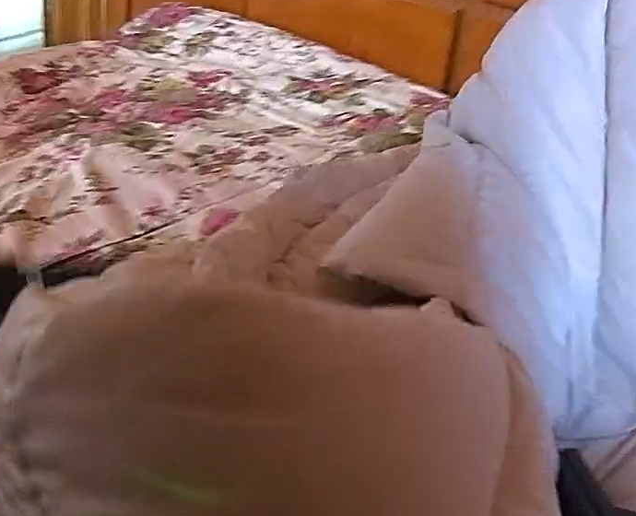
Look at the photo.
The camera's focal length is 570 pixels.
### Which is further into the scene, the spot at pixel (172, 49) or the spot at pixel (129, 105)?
spot at pixel (172, 49)

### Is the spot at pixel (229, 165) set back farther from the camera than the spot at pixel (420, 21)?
No

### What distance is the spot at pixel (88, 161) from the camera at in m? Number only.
0.44

